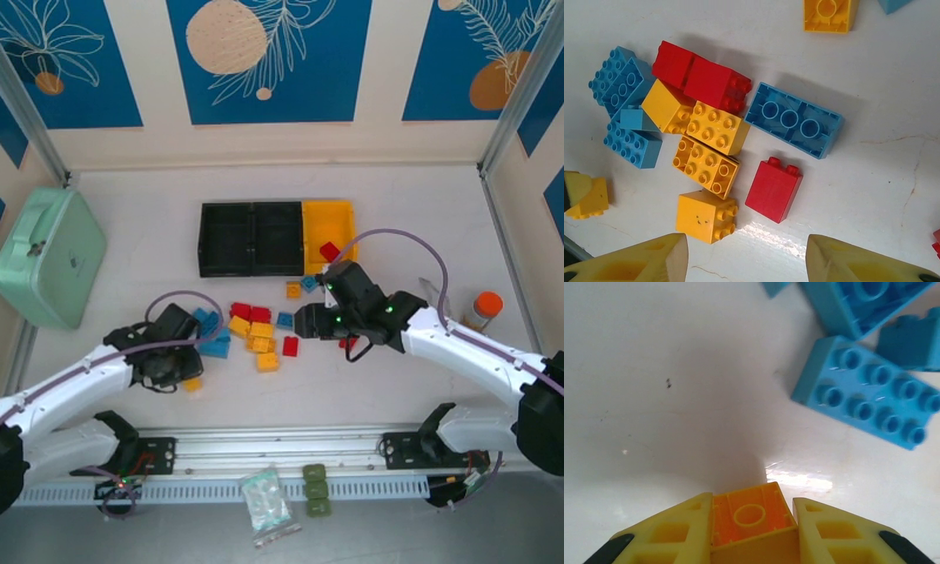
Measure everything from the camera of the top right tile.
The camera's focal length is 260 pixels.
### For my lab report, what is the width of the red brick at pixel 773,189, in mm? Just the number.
33

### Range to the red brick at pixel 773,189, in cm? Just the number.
19.1

